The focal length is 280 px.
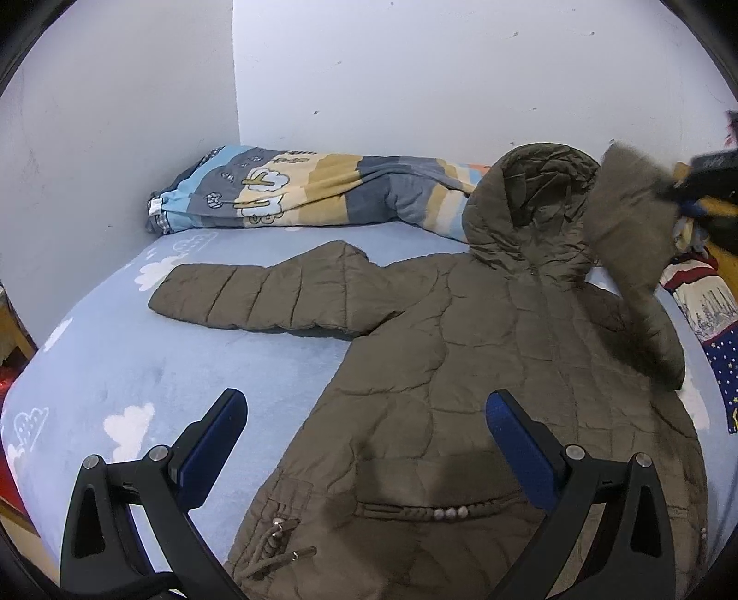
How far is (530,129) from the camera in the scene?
74.1 centimetres

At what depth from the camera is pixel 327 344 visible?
34.9 centimetres

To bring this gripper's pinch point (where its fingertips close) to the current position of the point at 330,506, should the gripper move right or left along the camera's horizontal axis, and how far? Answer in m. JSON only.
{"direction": "left", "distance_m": 0.027}

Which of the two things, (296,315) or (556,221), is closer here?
(296,315)

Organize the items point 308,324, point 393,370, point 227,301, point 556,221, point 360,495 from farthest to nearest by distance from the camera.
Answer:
point 556,221 > point 227,301 > point 308,324 > point 393,370 > point 360,495

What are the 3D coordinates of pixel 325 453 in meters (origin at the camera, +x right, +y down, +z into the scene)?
(-0.033, 0.118, 0.207)

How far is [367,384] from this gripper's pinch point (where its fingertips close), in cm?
13.8

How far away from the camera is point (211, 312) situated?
1.245 ft

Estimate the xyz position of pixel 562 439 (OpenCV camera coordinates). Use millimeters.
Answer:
(184, 123, 199)

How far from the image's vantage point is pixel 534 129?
2.412 feet

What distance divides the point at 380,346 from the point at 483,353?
4.61 inches

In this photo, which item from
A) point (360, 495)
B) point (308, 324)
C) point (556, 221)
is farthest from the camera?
point (556, 221)

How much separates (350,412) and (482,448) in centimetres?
12.0

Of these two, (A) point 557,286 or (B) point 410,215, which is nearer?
(A) point 557,286

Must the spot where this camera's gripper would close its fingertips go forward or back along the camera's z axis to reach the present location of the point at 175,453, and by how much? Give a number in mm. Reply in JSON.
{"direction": "back", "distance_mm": 68}

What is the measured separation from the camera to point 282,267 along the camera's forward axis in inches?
17.99

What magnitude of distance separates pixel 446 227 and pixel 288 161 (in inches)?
19.36

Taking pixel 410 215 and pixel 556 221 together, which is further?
pixel 410 215

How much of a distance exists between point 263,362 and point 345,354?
0.101 m

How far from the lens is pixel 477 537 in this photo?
148 millimetres

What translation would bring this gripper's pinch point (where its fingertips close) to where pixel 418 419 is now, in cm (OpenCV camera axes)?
(4.5, 6.1, 10.0)

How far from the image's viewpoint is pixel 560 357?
29.0 centimetres

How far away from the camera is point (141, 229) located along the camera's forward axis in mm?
618

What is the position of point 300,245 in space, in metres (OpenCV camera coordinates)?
(-0.136, -0.128, 0.563)

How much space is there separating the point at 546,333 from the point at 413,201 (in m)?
0.391

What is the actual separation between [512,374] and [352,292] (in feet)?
0.707

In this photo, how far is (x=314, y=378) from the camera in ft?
1.007
